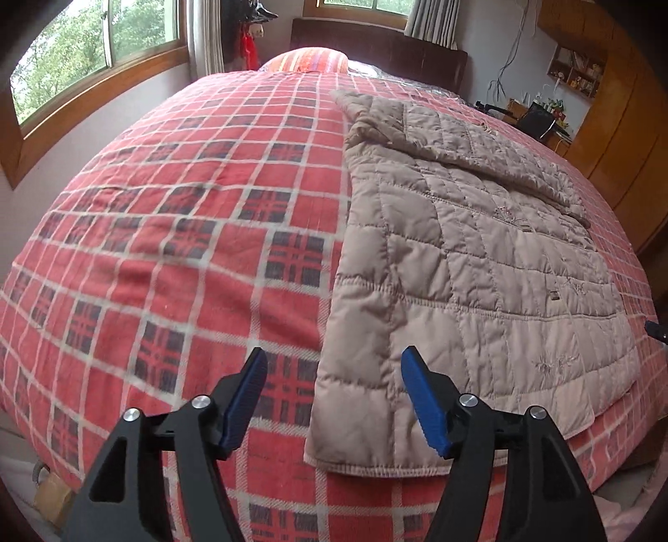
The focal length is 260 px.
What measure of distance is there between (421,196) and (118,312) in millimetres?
284

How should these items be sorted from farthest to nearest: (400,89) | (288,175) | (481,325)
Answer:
(400,89)
(288,175)
(481,325)

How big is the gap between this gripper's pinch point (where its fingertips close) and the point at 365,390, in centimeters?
2.9

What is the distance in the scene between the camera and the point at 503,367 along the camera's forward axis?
15.0 cm

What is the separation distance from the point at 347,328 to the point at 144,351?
5.65 inches

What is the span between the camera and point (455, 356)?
15.1 centimetres

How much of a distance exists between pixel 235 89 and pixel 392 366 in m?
0.620

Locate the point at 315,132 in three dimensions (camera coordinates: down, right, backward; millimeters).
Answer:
(-209, -24, -310)

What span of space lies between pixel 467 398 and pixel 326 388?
7.6 cm

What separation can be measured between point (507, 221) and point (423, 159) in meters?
0.126

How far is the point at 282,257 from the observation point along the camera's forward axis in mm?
192

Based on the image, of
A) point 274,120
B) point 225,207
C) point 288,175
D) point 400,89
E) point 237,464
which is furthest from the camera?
point 400,89

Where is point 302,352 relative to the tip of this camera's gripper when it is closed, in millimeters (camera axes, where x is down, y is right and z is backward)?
(9, -19, -28)

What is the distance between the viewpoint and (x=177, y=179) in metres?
0.235

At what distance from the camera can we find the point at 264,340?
0.159 metres

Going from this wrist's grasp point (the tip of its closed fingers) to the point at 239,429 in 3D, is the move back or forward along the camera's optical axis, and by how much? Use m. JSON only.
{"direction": "back", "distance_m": 0.058}

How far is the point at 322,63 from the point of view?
40.82 inches

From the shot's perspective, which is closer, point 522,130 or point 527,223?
point 527,223

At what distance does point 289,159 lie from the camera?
0.265m

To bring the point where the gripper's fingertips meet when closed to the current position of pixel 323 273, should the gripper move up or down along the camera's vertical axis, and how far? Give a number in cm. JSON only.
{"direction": "up", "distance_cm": 4.2}

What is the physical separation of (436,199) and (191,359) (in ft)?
0.823

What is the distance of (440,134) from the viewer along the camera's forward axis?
0.292m

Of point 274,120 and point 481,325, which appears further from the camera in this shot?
point 274,120

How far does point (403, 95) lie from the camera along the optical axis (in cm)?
49.1

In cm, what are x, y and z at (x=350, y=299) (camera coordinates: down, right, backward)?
(1.0, 1.0, -15.6)

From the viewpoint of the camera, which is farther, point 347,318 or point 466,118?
point 466,118

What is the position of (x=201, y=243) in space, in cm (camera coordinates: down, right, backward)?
(-3.4, -10.9, -19.1)
